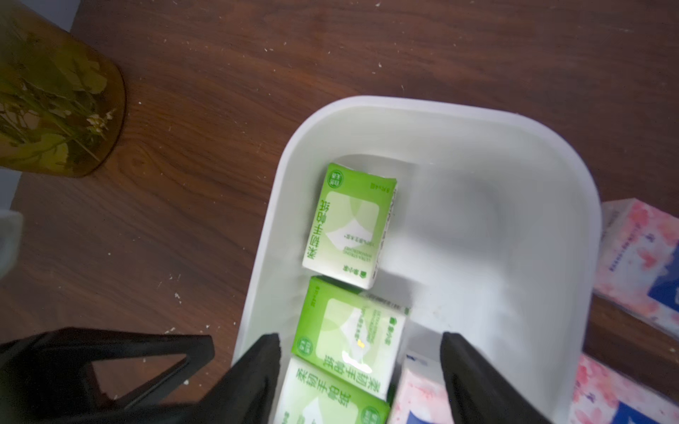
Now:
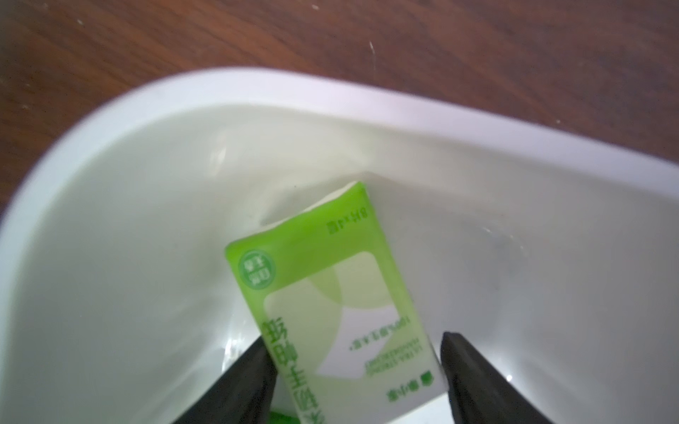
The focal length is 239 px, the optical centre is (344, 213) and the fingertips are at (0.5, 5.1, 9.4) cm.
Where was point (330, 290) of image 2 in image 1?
[354, 208]
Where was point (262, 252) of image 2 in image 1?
[342, 174]
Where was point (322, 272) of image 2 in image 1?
[356, 199]
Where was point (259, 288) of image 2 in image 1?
[331, 186]
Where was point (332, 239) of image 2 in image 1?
[369, 190]
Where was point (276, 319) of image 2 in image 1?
[328, 202]
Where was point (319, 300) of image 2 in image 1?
[347, 208]
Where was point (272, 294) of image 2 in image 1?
[333, 192]
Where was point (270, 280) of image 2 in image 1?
[336, 186]
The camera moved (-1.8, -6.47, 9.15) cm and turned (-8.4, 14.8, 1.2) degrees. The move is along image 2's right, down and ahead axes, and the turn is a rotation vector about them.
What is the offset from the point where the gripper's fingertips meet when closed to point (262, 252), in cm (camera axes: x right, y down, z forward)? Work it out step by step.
Same point in image 1: (342, 174)
Lens distortion: small, but non-square pixels can throw off triangulation
Depth: about 7.8 cm
Right of the camera = (x - centre x) * depth / focal length = (262 - 344) * 7.8 / 239 = -2.7 cm
Down from the camera = (y - centre y) * depth / focal length = (252 - 213) * 7.8 / 239 = 1.3 cm
From the fingertips = (right, down, depth) - fingertips = (-2.7, 1.3, 7.8) - (0.5, 5.1, 9.4) = (-3.2, -3.8, -1.6) cm
Between the fingers? no
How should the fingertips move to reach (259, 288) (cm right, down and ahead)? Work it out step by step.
Same point in image 1: (331, 186)
Lens distortion: small
Without the rotation = (331, 186) rotated by (8.4, -14.8, -1.2) degrees = (264, 148)
Parallax in y = 148 - 288 = -140 px
Pixels from centre = 148 - 213 = -65 px
Depth = (focal length * move down - pixels from centre * move ahead) / parallax = (239 * (-6.47) - (-65) * 9.15) / (-140) = (-1546.33 - (-594.75)) / (-140) = -951.58 / (-140) = 6.8 cm
Right of the camera = (x - centre x) * depth / focal length = (259 - 344) * 6.8 / 239 = -2.4 cm
Down from the camera = (y - centre y) * depth / focal length = (288 - 213) * 6.8 / 239 = 2.1 cm
From the fingertips = (right, down, depth) - fingertips = (-2.4, 2.1, 6.8) - (0.5, 5.1, 9.4) = (-2.9, -3.0, -2.6) cm
Between the fingers? no
